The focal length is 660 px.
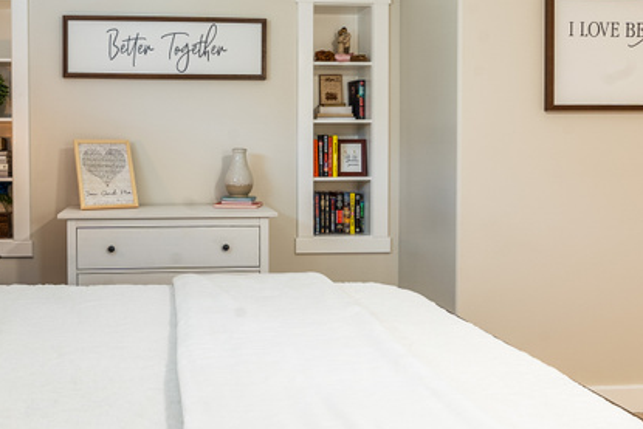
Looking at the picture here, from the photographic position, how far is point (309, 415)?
1.16 m

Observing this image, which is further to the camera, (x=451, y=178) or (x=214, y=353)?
(x=451, y=178)

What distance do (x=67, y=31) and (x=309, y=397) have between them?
277cm

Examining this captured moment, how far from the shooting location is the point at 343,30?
378cm

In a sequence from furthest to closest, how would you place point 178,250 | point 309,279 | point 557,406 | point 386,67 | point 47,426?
1. point 386,67
2. point 178,250
3. point 309,279
4. point 557,406
5. point 47,426

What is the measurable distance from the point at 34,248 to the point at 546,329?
8.55ft

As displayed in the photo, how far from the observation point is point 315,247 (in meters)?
3.76

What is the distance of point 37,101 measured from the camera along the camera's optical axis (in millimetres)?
3323

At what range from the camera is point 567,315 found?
343 centimetres

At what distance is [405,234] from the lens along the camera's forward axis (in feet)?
12.6

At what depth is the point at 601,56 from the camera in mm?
3313

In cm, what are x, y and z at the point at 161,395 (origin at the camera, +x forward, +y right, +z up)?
(130, -33, -36)

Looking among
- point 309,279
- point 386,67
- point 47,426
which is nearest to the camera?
point 47,426

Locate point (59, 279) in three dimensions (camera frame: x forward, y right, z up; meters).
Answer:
(3.46, -1.45, -0.35)

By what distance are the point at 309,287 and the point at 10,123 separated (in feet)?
7.11

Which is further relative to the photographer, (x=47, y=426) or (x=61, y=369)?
(x=61, y=369)

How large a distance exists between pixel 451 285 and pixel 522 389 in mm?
1885

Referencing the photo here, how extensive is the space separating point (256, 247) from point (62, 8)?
1634 millimetres

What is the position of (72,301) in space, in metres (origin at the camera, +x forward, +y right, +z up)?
(1.98, -0.79, -0.27)

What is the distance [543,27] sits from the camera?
3.25m

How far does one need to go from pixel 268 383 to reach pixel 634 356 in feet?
8.96

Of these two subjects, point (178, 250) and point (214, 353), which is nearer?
point (214, 353)

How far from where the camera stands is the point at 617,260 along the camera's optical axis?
3456 mm
